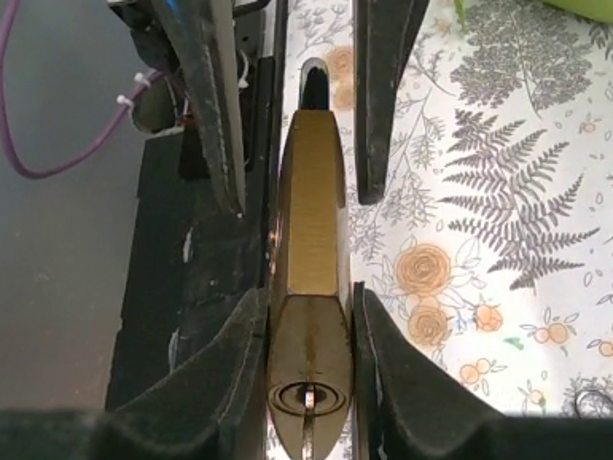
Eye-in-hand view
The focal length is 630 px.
direct distance the surface at column 231, row 416–the surface at column 610, row 212 - 39.3 centimeters
the surface at column 277, row 343 ↔ the surface at column 105, row 343 distance - 42.7 centimeters
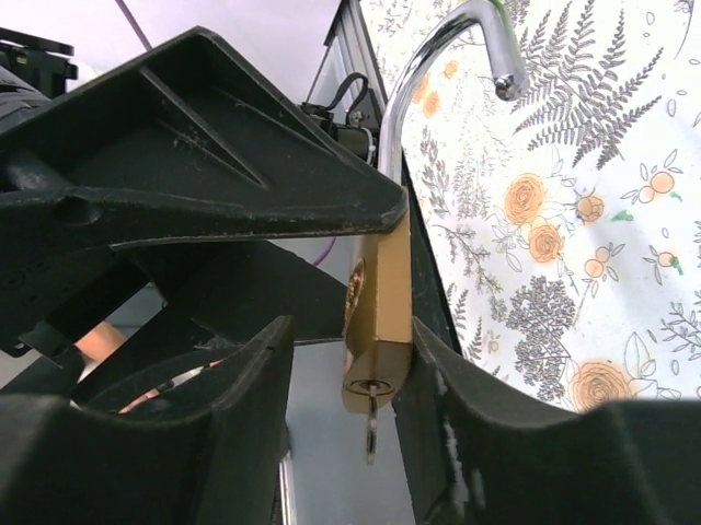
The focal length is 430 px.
direct distance the surface at column 273, row 37–the surface at column 25, row 281 - 71.3 centimeters
the surface at column 424, row 70 ↔ the surface at column 328, row 256 distance - 51.8 centimeters
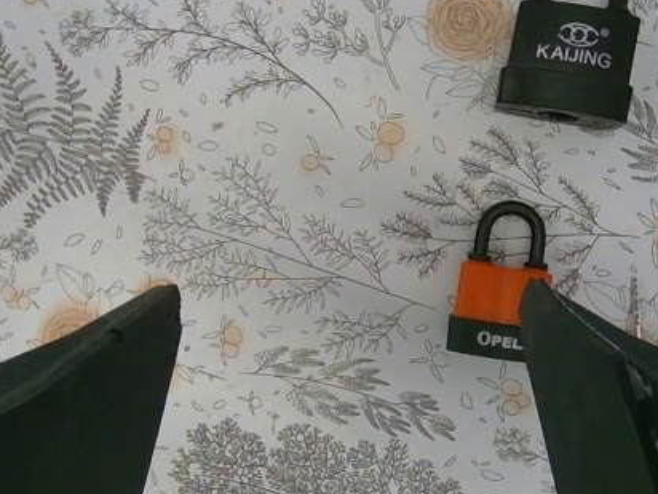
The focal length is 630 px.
direct distance the surface at column 594, row 488–the surface at column 216, row 99 - 26.4 centimeters
the surface at column 495, row 298 ↔ the surface at column 612, row 365 distance - 18.8 centimeters
